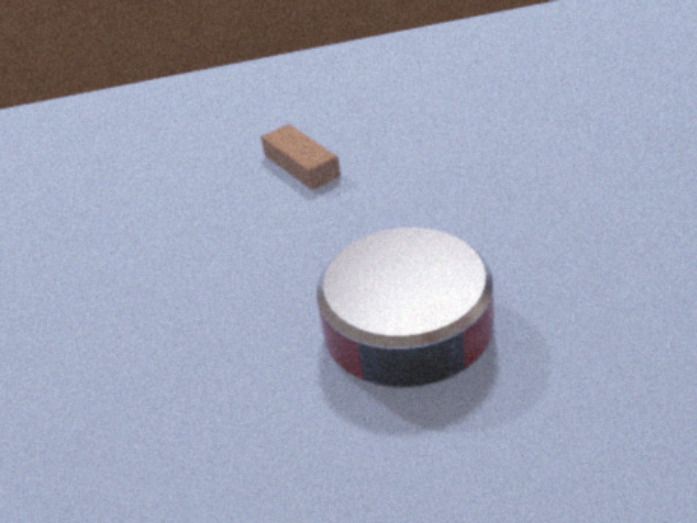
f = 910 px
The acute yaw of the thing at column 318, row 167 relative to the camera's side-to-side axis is 53 deg.
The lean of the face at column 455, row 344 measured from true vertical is 0 deg.
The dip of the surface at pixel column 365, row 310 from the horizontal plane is 0 deg.
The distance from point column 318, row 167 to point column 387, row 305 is 15.6 centimetres.
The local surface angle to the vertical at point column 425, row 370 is 0 deg.
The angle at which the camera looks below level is 40 deg.
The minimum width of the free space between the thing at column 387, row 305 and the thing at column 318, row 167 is 9.4 centimetres.
